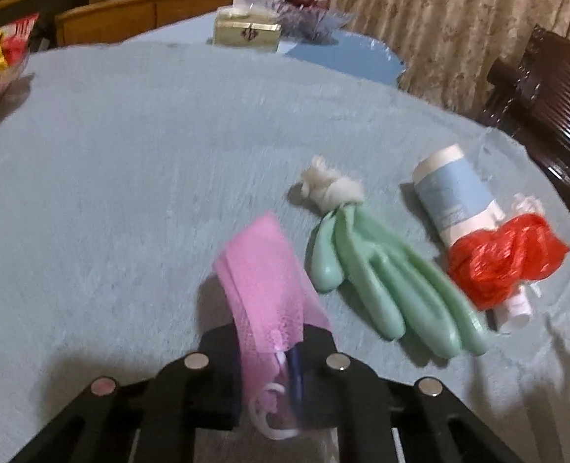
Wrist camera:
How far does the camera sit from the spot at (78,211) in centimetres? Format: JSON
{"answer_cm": 17.4}

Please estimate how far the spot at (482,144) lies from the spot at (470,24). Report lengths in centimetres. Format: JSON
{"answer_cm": 184.9}

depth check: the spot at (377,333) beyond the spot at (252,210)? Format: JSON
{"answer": false}

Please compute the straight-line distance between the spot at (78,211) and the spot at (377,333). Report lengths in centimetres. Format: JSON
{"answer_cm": 20.6}

